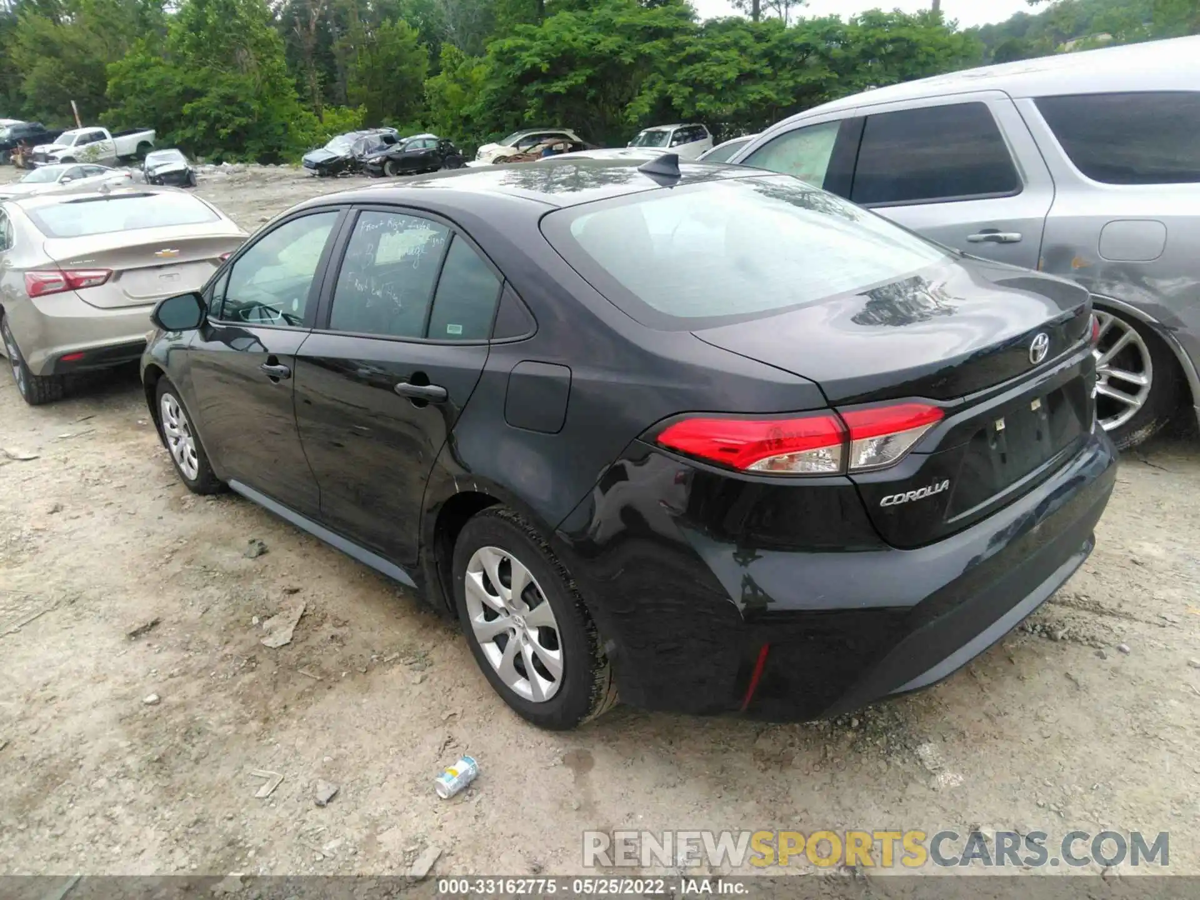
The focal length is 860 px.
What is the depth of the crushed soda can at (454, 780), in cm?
247.9
